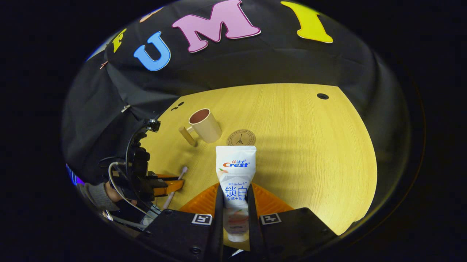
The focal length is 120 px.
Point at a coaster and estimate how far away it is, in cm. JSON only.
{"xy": [241, 138], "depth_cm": 35.4}
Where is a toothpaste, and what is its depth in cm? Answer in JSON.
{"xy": [235, 174], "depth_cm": 13.0}
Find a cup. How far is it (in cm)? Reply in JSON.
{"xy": [205, 125], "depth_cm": 33.9}
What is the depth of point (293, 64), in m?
0.384
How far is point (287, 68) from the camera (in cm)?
42.1
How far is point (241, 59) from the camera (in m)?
0.445
